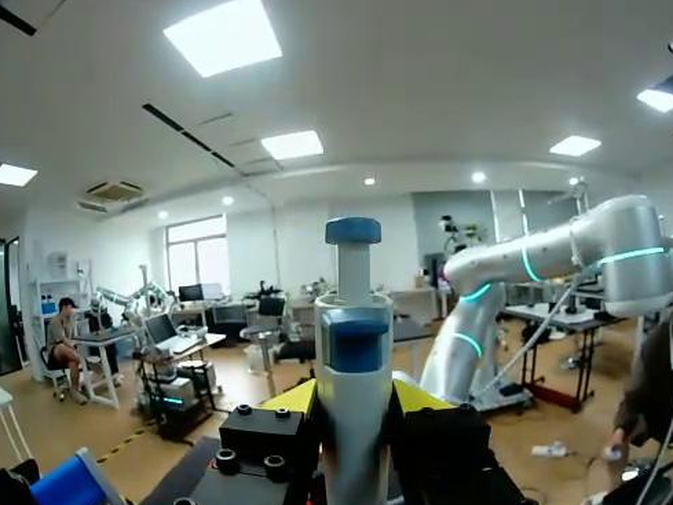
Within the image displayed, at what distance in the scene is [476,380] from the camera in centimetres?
226.0

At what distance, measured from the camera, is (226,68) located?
155.9cm

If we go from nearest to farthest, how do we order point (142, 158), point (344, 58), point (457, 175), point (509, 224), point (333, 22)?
point (333, 22), point (344, 58), point (142, 158), point (457, 175), point (509, 224)

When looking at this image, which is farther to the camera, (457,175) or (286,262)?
(286,262)

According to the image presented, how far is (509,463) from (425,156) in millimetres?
3654

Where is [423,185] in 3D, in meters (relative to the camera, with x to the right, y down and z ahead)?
(1.497, -1.193, 4.863)

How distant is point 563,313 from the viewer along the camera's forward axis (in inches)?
69.66

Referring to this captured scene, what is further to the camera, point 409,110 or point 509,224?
point 509,224

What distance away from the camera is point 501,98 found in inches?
84.34

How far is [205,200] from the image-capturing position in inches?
172.48

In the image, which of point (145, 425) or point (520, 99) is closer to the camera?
point (145, 425)

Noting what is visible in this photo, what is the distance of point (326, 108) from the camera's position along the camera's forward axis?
2427mm

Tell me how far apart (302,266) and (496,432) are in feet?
14.01

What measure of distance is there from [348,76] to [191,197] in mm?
3187

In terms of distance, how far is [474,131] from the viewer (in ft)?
9.61

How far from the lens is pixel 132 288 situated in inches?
184.72

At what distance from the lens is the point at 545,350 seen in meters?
2.85

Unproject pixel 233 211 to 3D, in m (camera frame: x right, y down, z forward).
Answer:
(-2.000, -0.816, 5.400)

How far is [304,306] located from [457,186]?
3.51 m

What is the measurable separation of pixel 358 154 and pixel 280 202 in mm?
2157

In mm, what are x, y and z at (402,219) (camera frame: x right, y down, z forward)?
(1211, -616, 5283)

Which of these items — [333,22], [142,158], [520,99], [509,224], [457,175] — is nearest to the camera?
[333,22]

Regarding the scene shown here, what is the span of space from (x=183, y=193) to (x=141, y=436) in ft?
11.11
